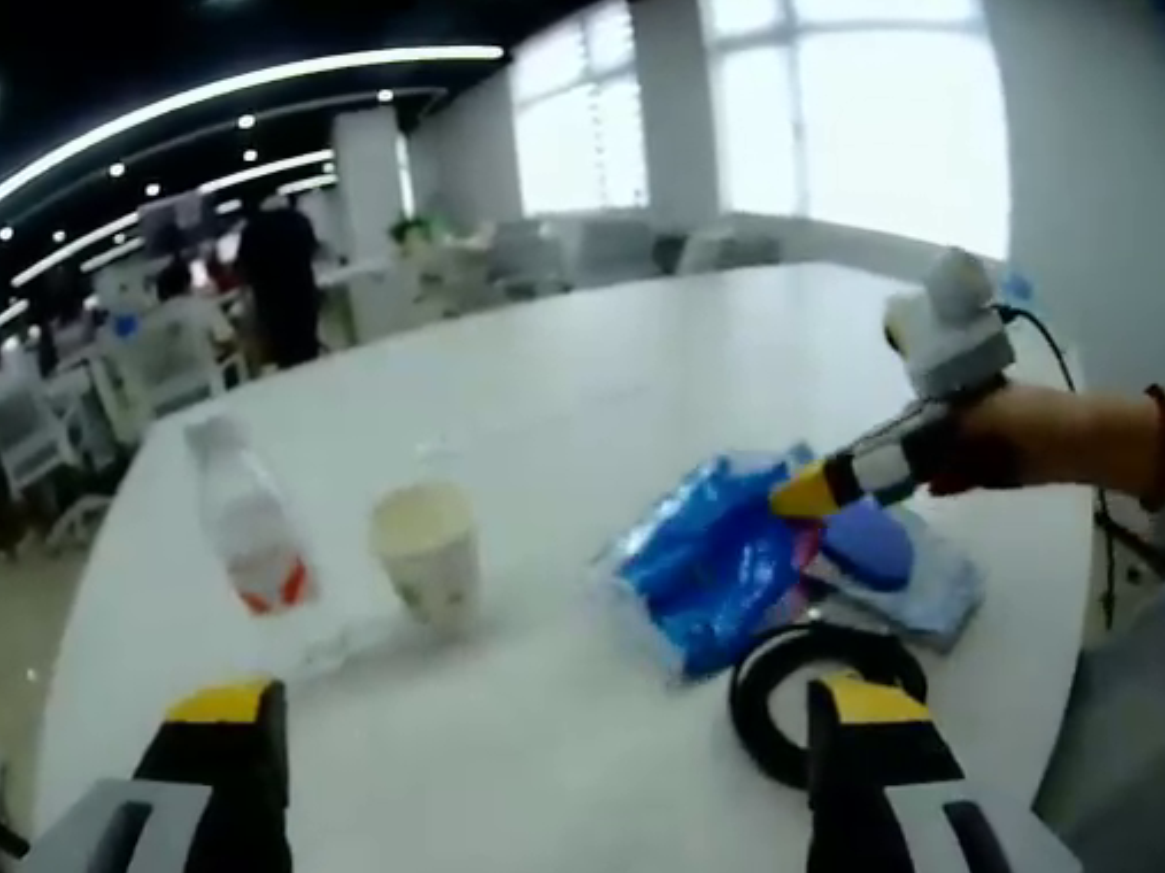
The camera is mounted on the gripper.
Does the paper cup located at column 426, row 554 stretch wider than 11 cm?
no
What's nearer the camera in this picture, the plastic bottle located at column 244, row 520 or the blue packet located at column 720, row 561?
plastic bottle
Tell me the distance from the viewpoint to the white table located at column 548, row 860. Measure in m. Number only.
0.169
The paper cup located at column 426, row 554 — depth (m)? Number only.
0.250
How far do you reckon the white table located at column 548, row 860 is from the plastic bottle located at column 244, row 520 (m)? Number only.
0.216
